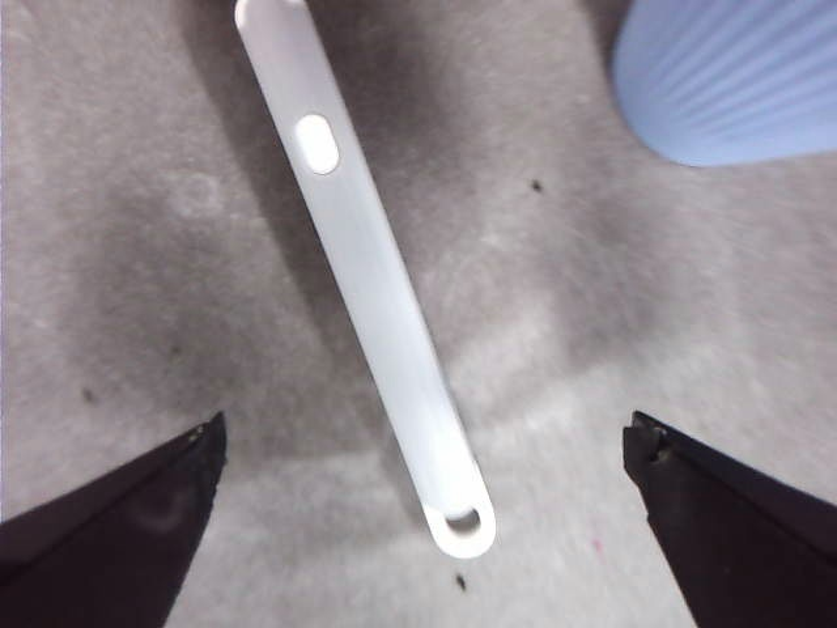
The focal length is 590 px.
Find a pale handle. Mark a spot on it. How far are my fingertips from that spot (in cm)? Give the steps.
Where the fingertips would meet: pixel (428, 434), depth ≈ 13.3 cm
Pale handle: pixel (366, 261), depth ≈ 16.3 cm
Ahead = object depth - fingertip depth = 16.3 - 13.3 = 3.0 cm
Right of the fingertips ≈ -1.7 cm
Down from the fingertips ≈ -4.2 cm
Straight-line distance = sqrt(ahead^2 + right^2 + down^2) = sqrt(3.0^2 + (-1.7)^2 + (-4.2)^2) = 5.4 cm
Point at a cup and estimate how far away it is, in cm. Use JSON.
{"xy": [734, 79], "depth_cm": 11.7}
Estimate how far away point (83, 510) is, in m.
0.09
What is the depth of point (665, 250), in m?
0.18
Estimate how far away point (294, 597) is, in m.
0.18
